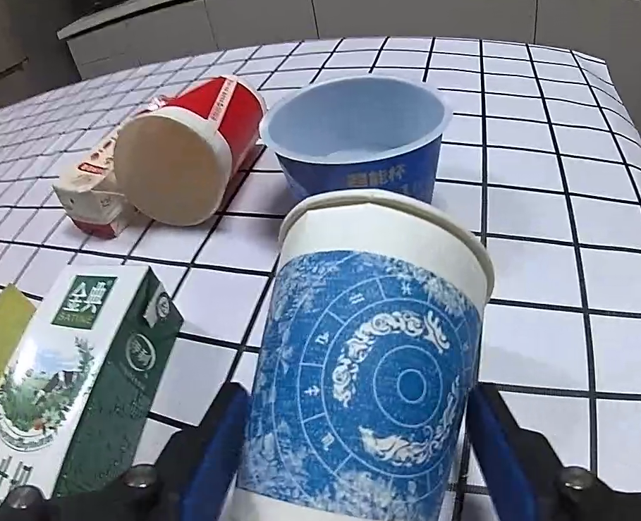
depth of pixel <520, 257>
It's 0.177m away.
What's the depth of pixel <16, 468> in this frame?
It's about 0.106m away.
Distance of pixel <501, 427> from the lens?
Its depth is about 0.087m.
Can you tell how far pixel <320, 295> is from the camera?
Somewhere near 0.102m.
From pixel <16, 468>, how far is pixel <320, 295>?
Estimated: 0.119m.
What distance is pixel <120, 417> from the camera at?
About 0.139m from the camera.
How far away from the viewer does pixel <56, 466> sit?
0.107m.
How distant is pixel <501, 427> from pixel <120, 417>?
Looks like 0.128m.
